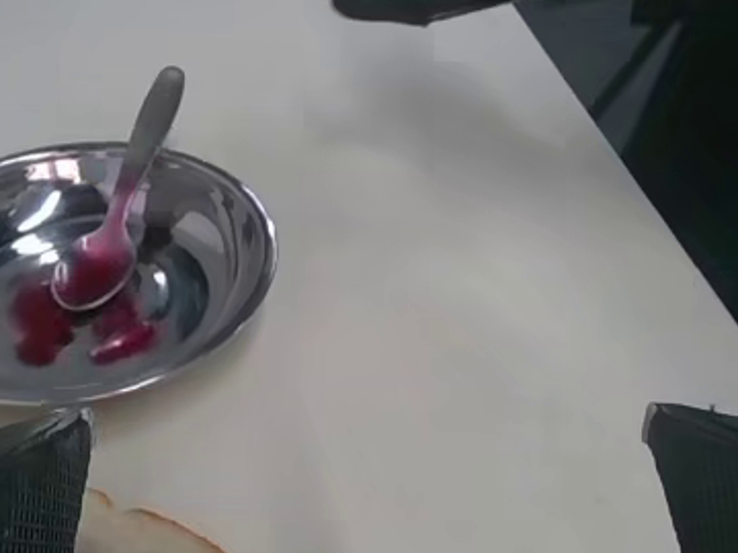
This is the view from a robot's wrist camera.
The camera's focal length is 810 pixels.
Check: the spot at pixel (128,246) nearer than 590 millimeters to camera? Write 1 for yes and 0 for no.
1
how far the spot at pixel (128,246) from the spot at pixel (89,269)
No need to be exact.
That's roughly 18 millimeters.
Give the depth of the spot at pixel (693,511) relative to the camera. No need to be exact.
It's 92 millimeters away.
